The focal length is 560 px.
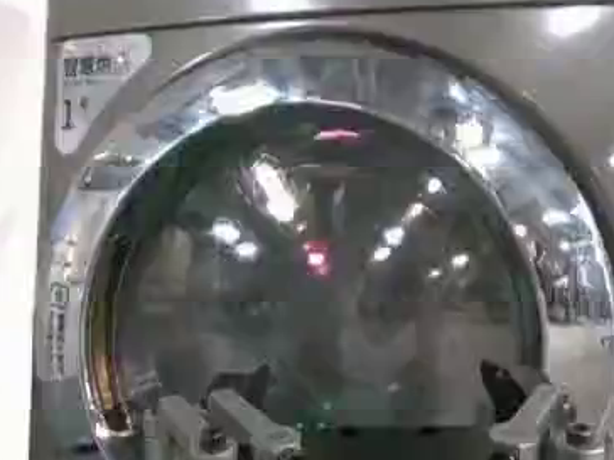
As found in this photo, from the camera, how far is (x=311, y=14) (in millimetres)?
548

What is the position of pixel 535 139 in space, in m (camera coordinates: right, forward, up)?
(0.198, 0.471, 0.079)

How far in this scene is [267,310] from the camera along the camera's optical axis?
1.872 ft

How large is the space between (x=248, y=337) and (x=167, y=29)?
0.331m

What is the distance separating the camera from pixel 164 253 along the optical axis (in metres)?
0.611

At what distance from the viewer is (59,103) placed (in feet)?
2.071

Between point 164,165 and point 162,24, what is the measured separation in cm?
15.2

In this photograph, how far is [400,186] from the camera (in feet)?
1.748

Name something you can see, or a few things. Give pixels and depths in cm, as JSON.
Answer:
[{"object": "door", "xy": [331, 243], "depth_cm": 54.8}]

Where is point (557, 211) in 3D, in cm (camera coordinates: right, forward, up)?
(21.4, 46.0, 1.6)

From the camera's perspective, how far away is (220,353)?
584mm

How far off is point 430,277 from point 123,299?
1.085 ft

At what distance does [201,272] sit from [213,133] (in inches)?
5.67

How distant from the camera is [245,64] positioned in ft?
1.821

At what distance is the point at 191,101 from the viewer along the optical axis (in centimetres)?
56.4
